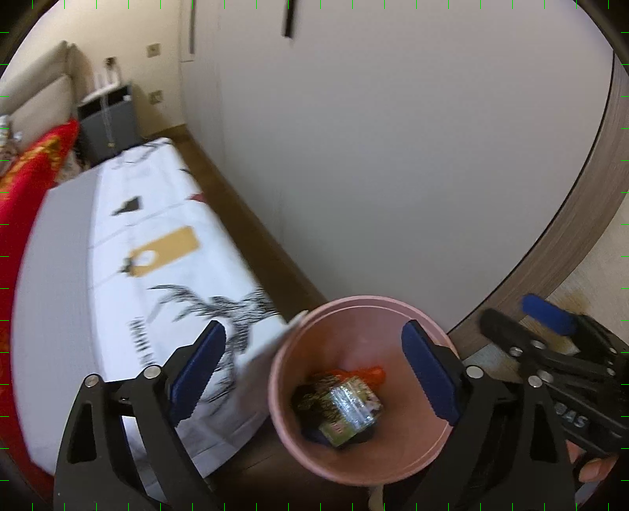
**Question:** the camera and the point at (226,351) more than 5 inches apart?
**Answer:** yes

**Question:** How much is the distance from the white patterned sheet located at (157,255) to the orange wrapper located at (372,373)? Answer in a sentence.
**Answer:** The distance separating the white patterned sheet located at (157,255) and the orange wrapper located at (372,373) is roughly 16.5 inches.

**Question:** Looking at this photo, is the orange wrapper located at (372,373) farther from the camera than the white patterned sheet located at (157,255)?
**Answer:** yes

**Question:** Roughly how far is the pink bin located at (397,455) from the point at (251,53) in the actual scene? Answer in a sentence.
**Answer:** In the real scene, the pink bin located at (397,455) and the point at (251,53) are separated by 33.0 inches, point to point.

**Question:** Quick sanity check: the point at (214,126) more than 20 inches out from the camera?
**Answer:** yes

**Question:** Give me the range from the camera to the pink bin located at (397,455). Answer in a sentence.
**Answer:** Relative to the camera, the pink bin located at (397,455) sits at a depth of 10.6 inches.

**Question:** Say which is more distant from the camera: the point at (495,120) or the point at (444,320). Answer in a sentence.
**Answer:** Seen from the camera, of the point at (495,120) and the point at (444,320) the further one is the point at (444,320).

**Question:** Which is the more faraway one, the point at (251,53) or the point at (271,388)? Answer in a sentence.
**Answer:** Between the point at (251,53) and the point at (271,388), the one lying at greater depth is the point at (251,53).

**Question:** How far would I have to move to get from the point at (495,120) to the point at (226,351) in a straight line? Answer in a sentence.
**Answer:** The real-world distance between the point at (495,120) and the point at (226,351) is approximately 13.7 inches.

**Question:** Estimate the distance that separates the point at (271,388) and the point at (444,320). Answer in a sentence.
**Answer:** Measured point to point, the point at (271,388) and the point at (444,320) are 9.6 inches apart.

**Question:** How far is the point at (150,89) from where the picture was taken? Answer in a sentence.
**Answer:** The camera sees the point at (150,89) at a depth of 38.8 inches.

